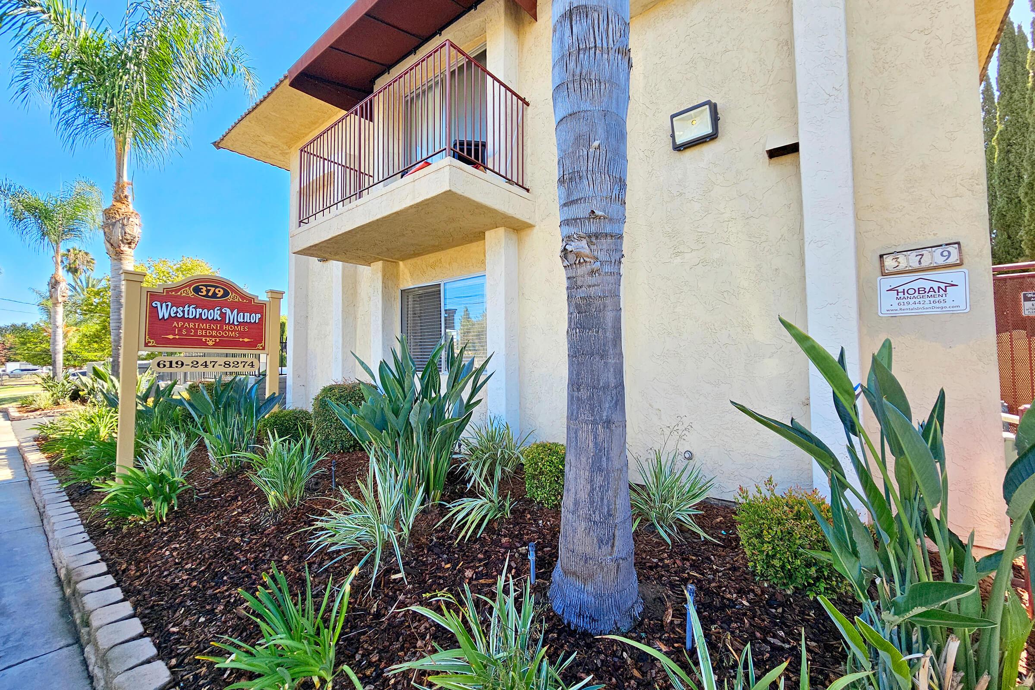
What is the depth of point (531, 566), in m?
2.193
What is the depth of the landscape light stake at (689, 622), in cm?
172.6
